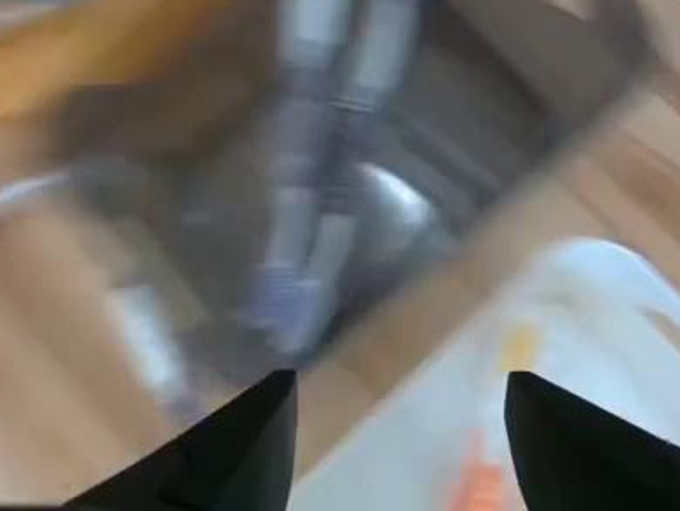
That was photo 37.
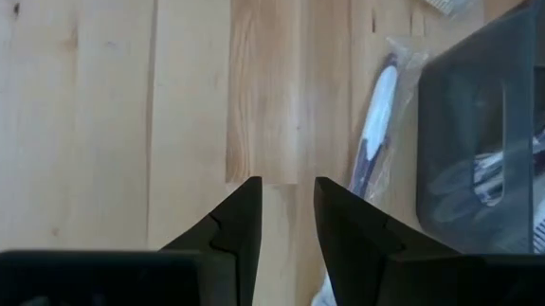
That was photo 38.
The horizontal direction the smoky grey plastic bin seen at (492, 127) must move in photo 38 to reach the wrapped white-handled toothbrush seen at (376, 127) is left.
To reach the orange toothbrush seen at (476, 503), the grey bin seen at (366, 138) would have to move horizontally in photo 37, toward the right.
